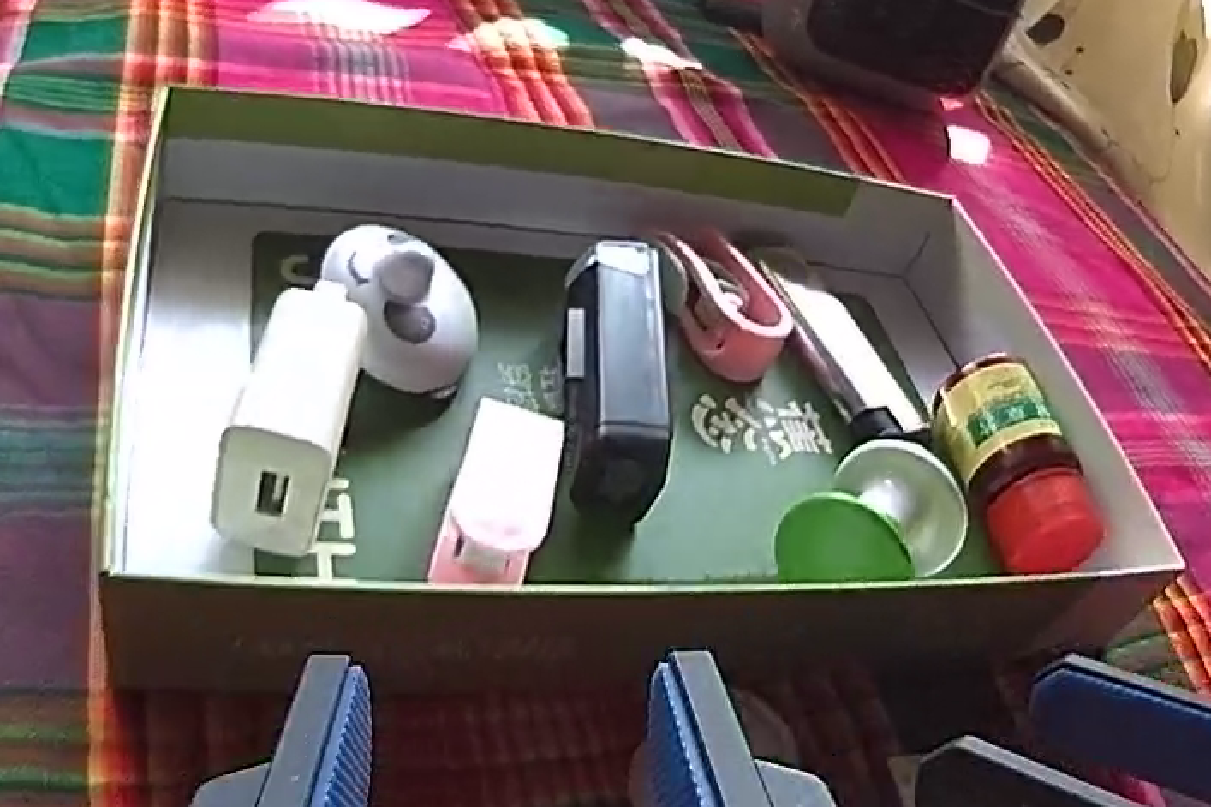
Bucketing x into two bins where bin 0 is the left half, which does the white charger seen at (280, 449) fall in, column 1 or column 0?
column 0

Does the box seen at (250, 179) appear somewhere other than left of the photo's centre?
no

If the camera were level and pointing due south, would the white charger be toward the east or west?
east

